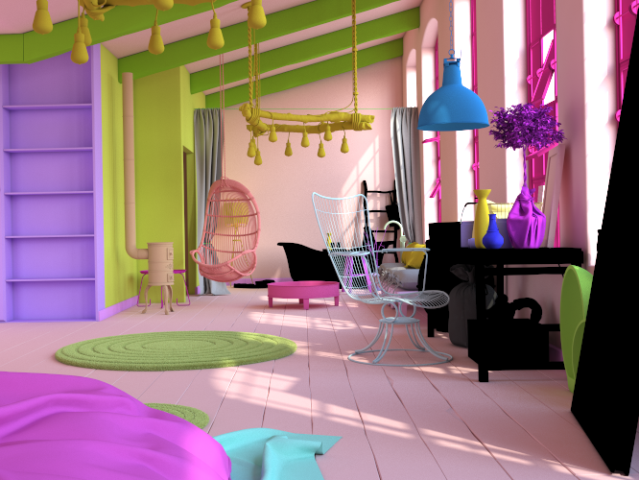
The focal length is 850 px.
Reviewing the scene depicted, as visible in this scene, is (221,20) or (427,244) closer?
(427,244)

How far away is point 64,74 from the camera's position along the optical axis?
30.3ft

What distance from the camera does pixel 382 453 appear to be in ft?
12.1

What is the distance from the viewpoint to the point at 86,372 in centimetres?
581

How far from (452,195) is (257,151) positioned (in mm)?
2392

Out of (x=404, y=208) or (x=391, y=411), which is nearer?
(x=391, y=411)

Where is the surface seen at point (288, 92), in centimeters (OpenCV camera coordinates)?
(-54, -252, 1450)

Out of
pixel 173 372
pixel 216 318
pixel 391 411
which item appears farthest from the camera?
pixel 216 318

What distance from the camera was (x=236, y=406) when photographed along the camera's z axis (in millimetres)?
4660

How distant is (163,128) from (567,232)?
22.2ft

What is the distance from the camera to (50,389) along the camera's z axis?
302 centimetres

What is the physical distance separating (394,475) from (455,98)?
3.45 m

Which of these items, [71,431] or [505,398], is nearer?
[71,431]

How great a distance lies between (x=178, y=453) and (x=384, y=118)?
1230 centimetres

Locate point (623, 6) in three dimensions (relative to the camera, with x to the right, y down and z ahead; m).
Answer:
(1.84, -1.42, 5.26)

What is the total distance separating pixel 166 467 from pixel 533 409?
8.42 feet

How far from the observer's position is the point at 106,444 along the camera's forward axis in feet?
7.83

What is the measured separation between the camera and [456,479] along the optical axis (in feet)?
10.8

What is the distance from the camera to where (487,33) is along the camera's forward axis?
796cm

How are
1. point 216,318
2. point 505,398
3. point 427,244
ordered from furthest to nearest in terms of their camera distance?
1. point 216,318
2. point 427,244
3. point 505,398

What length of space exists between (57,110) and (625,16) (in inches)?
244

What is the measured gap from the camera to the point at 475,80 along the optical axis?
9.64 meters

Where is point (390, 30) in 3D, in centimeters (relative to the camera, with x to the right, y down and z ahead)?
(103, -303, 1232)
